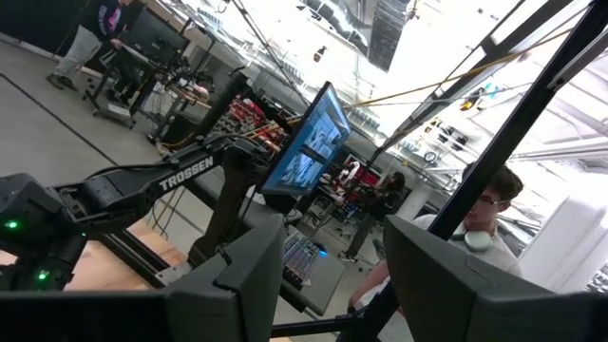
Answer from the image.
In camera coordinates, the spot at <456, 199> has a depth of 436 mm.
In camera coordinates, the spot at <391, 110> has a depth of 4319 mm.
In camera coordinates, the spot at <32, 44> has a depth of 3855 mm.
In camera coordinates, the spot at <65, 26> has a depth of 3863 mm.
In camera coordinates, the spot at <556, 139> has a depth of 3264 mm.
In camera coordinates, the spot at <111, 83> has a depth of 3922 mm.
